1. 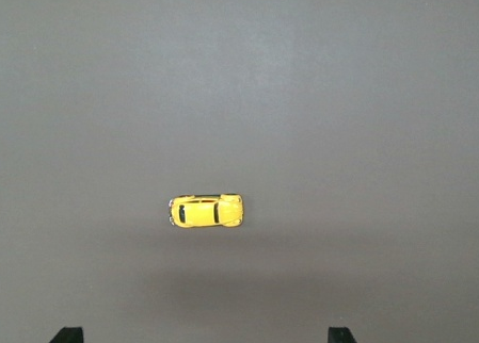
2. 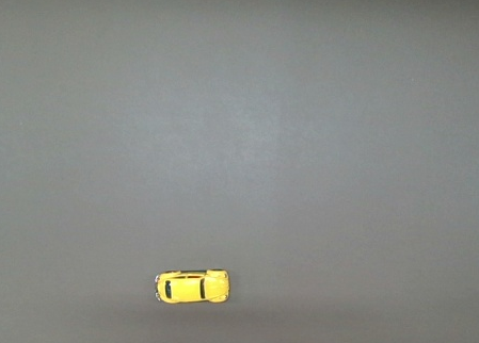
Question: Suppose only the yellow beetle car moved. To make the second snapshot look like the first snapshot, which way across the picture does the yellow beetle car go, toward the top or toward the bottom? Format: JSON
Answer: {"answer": "toward the top"}

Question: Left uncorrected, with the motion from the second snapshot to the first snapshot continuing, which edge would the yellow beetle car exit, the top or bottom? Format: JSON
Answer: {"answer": "top"}

